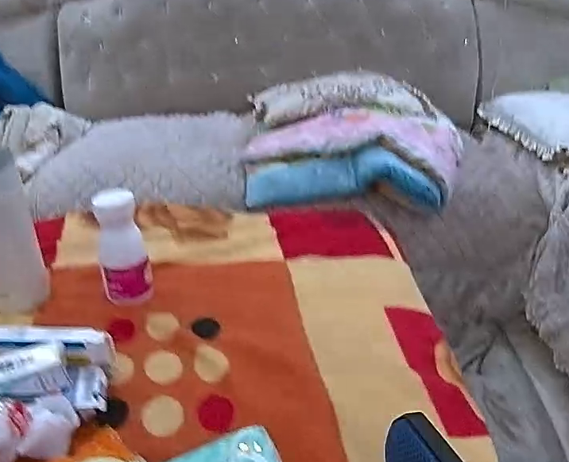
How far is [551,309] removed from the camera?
1053 millimetres

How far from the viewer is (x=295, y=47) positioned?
1.51 metres

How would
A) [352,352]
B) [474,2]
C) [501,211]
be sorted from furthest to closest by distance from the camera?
[474,2], [501,211], [352,352]

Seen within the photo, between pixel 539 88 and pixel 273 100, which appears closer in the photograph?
pixel 273 100

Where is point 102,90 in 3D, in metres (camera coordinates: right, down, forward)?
(-0.612, -0.504, 1.585)

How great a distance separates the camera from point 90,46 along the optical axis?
1.53 metres

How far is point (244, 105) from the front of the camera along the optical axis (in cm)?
158.7

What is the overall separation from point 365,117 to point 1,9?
4.856 ft

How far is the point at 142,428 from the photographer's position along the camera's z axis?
323 mm

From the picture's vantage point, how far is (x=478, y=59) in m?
1.60

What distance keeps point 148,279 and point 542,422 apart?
3.073ft

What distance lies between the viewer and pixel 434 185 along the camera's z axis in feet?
3.36

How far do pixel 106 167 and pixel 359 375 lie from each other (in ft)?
3.10

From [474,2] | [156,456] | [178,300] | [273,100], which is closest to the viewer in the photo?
[156,456]

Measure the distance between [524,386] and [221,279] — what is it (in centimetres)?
89.4

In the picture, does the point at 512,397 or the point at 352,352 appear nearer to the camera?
the point at 352,352

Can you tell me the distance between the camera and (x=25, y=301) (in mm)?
438

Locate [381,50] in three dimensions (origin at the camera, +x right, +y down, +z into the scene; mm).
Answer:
(337, -588, 1519)

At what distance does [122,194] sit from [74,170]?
2.622ft

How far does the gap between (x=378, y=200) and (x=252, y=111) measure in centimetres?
68.2

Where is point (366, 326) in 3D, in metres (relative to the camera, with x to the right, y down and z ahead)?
(0.076, 0.084, 0.434)

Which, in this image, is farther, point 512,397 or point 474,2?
point 474,2

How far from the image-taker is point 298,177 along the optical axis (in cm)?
105.8
